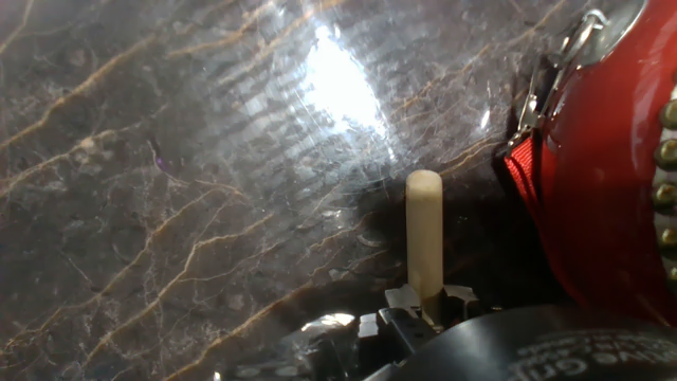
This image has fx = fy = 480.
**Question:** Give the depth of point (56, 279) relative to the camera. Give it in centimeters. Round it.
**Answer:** 25 centimeters

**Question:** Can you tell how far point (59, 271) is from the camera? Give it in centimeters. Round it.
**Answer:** 25 centimeters

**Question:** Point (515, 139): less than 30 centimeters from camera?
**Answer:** yes

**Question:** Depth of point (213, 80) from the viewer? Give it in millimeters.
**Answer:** 241 millimeters

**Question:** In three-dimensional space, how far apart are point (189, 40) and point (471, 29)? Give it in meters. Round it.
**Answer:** 0.14 meters

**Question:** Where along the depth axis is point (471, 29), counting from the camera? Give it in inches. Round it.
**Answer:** 9 inches

